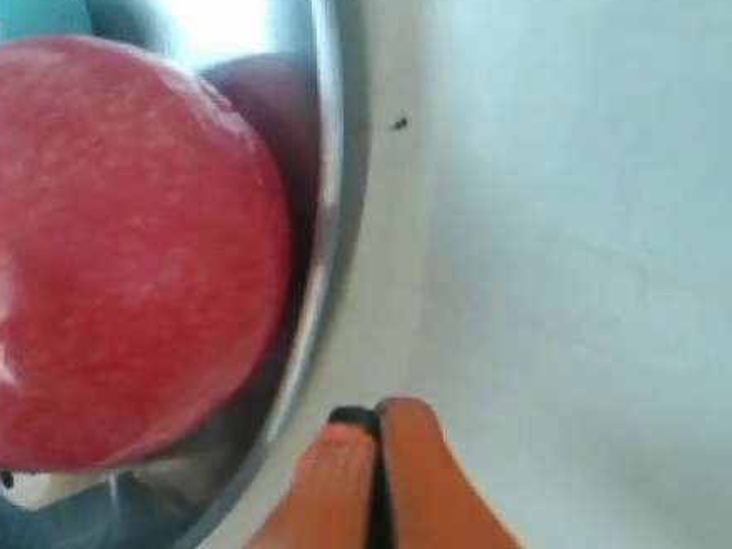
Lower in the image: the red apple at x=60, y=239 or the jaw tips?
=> The jaw tips.
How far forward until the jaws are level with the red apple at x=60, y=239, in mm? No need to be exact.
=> 11 mm.
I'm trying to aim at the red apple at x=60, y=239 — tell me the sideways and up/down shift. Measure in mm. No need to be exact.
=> Left by 46 mm, then up by 31 mm.
